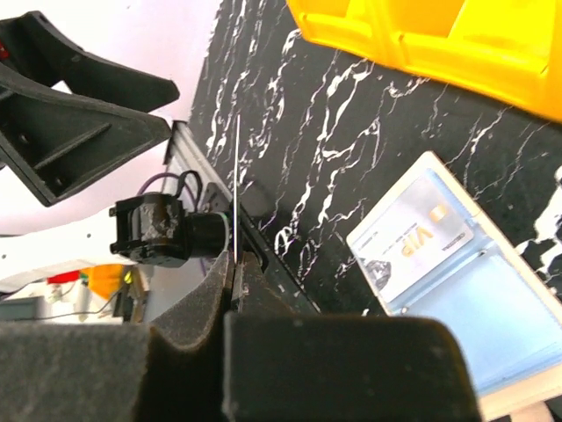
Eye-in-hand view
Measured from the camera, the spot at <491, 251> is 0.236 m away.
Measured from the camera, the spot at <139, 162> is 0.736 m away.
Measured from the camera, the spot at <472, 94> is 0.257 m away.
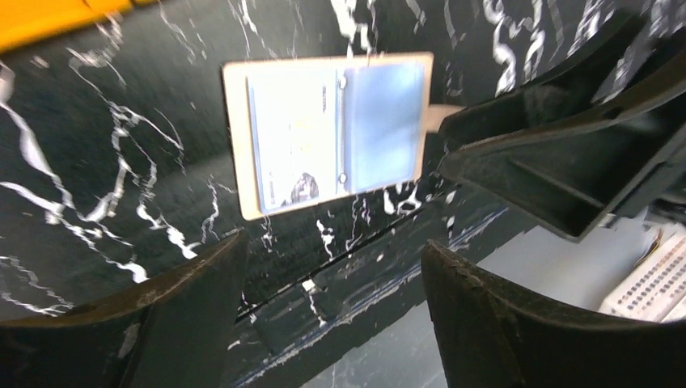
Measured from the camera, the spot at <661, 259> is 0.700 m away.
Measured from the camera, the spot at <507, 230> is 0.427 m away.
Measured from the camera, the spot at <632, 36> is 0.191 m away.
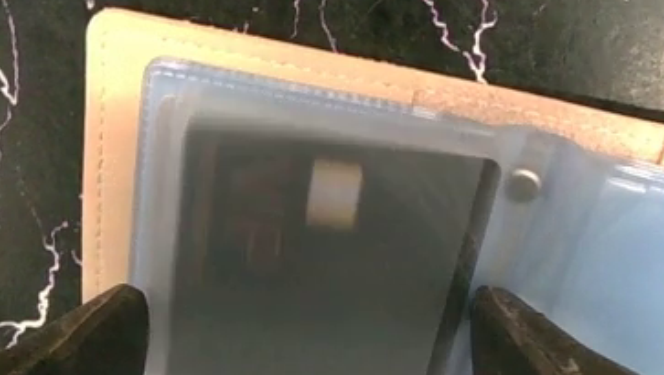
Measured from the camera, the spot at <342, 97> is 0.140 m away.
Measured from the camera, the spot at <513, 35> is 0.133 m away.
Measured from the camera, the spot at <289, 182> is 0.147 m away.
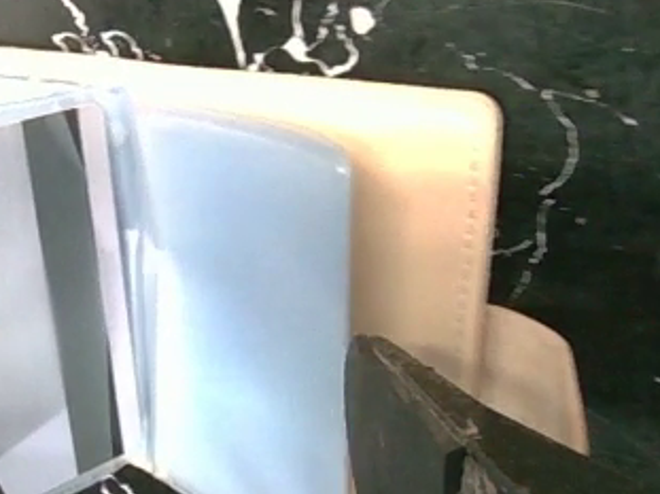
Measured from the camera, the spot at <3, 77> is 0.200 m away.
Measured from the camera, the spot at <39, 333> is 0.194 m away.
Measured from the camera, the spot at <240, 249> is 0.180 m away.
